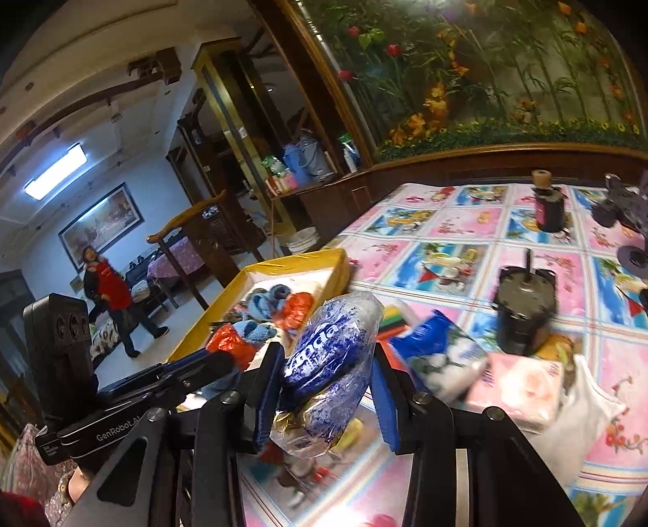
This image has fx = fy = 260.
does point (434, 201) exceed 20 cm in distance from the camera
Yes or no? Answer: yes
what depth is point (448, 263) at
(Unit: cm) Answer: 33.9 cm, roughly.
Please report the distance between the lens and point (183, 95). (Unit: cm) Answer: Depth: 250.9 cm.
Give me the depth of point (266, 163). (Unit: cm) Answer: I'd estimate 210.1 cm.
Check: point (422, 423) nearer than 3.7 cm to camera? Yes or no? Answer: no
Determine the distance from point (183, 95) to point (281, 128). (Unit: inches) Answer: Somewhere around 72.7 in.
